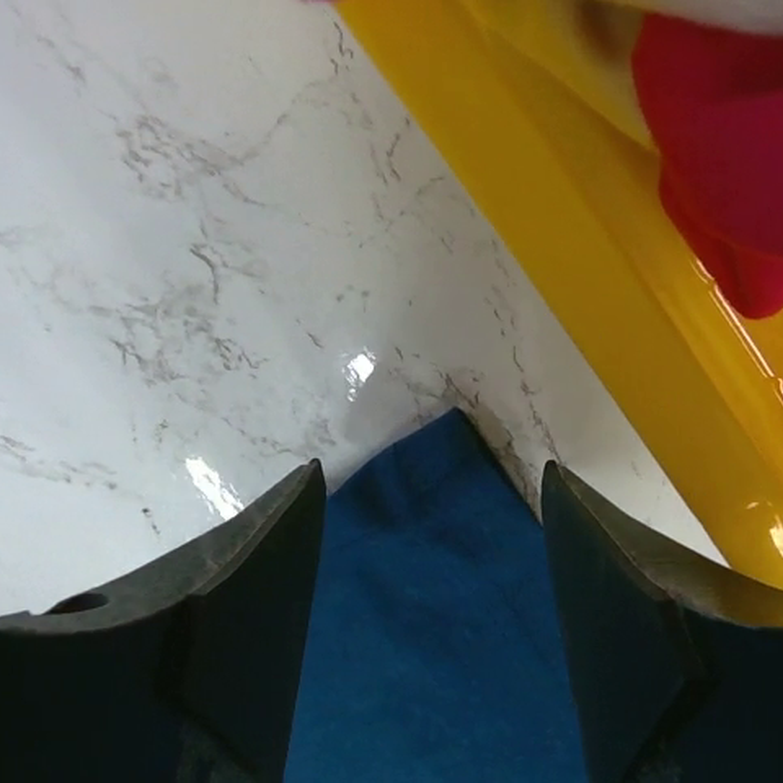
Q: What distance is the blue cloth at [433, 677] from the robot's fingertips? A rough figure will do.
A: Around 7 centimetres.
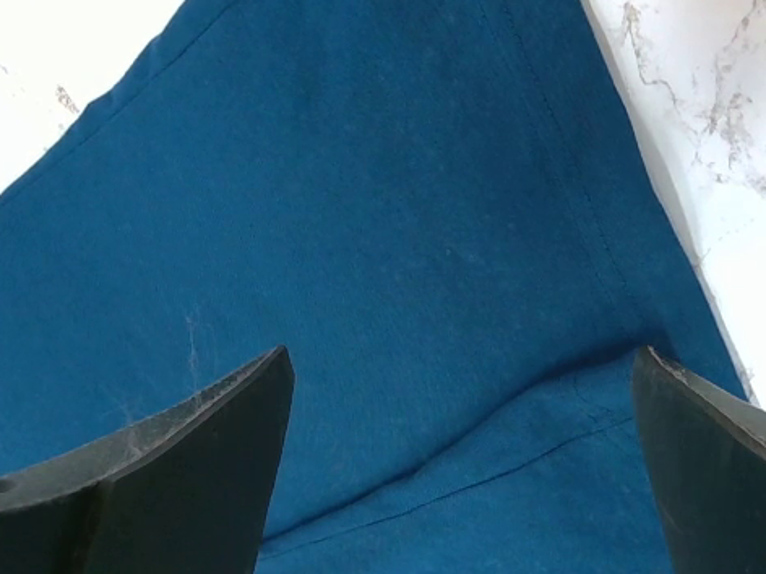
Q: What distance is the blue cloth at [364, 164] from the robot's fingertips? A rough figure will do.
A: Around 9 centimetres.
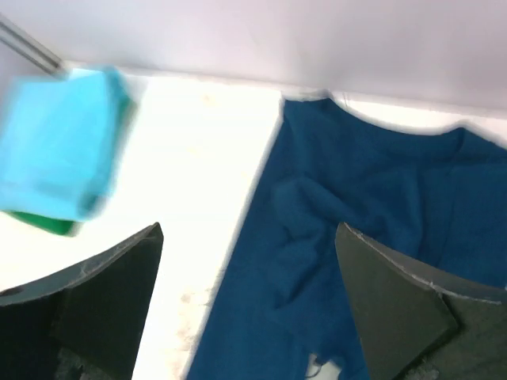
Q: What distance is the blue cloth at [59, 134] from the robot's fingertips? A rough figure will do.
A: Around 41 centimetres.
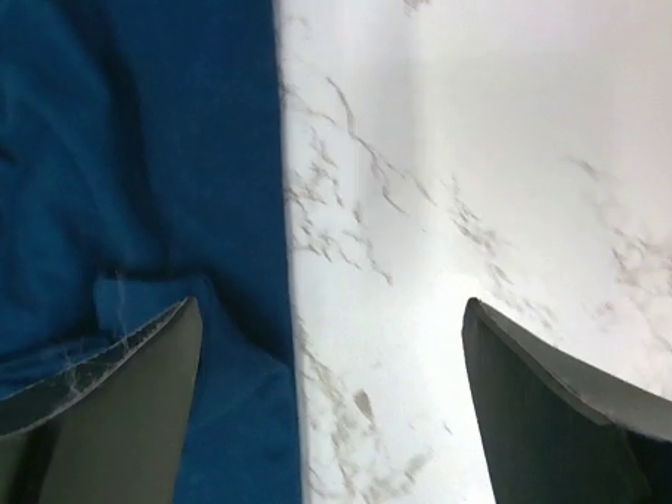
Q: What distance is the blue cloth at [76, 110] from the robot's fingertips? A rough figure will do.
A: Around 17 centimetres.
